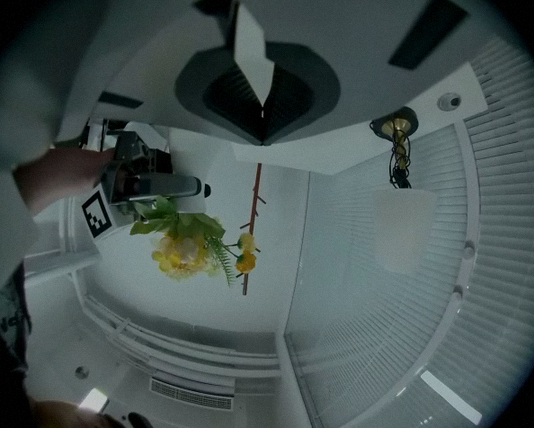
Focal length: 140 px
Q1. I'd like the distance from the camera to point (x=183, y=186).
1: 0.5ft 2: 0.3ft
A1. 1

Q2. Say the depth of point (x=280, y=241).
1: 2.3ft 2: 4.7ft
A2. 2

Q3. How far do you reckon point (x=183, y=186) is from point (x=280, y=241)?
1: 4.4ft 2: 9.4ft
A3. 1

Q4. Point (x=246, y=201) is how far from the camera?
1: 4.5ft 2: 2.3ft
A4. 1

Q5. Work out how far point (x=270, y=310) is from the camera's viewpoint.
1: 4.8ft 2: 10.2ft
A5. 1

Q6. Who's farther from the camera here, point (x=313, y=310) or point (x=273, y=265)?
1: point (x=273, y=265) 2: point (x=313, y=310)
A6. 1

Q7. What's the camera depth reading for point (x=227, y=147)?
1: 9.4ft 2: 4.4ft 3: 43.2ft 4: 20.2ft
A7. 2

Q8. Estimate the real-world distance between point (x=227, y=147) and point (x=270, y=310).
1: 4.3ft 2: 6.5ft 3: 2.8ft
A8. 2

